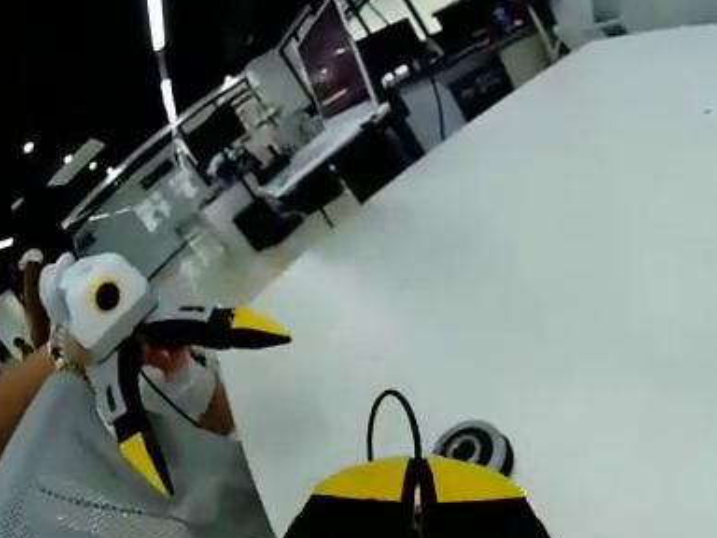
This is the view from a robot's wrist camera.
Q1. Which one is less deep in the scene, the point at column 131, row 247 or the point at column 262, row 208?
A1. point at column 262, row 208

Q2. The point at column 525, row 202 closer than 0.21 m to the lens? Yes or no?
A2. No.

Q3. Which of the point at column 385, row 254 and the point at column 146, row 245 is at the greater distance from the camera?
A3. point at column 146, row 245

Q4. What is the depth value of the point at column 183, row 189 in metres? Leave out the unit.
A4. 4.72

Q5. So how far away from us is the point at column 226, row 84 in this picture in metres? Leave out the unit.
A5. 4.64

